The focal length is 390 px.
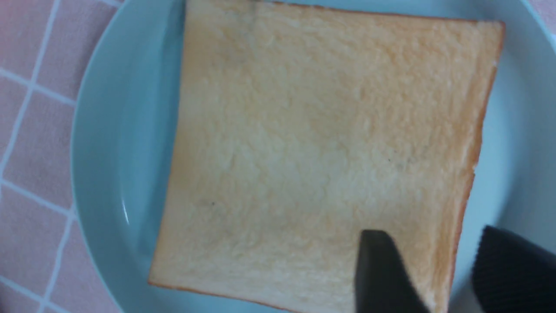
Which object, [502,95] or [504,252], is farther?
[502,95]

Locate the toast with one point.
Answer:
(304, 152)

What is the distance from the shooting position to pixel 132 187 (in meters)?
0.187

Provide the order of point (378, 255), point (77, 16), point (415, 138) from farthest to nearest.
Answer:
point (77, 16)
point (415, 138)
point (378, 255)

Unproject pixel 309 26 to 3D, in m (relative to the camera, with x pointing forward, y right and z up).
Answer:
(0.159, 0.012, 0.055)

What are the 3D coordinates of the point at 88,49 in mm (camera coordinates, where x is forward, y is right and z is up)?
(194, -94, 55)

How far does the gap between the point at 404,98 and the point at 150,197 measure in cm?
12.2

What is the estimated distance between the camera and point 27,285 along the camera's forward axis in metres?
0.197

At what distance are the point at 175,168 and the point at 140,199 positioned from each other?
0.107 feet

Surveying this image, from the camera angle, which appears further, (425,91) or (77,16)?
(77,16)

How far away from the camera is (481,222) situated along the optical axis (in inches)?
6.54

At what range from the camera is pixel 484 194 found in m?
0.167

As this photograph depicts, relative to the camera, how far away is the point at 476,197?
16.7 cm

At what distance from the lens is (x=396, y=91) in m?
0.152

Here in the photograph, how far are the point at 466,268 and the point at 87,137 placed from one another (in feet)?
0.575

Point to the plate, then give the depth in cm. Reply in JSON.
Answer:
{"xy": [113, 152], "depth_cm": 18.7}

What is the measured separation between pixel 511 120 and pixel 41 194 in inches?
8.57

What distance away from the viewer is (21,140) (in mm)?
198

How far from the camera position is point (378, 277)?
0.300ft
